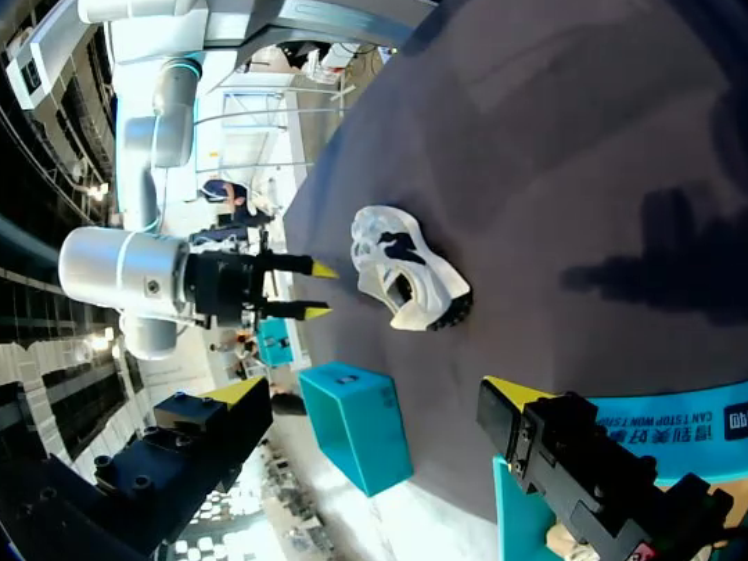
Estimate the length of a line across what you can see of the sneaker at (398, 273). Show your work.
Real span ≈ 12.3 cm
Edge pixels: (371, 297), (429, 249)
Apparent span = sqrt((429 - 371)^2 + (297 - 249)^2) = 75 px
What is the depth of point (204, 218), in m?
4.807
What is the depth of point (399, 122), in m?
0.501
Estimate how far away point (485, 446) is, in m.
0.419
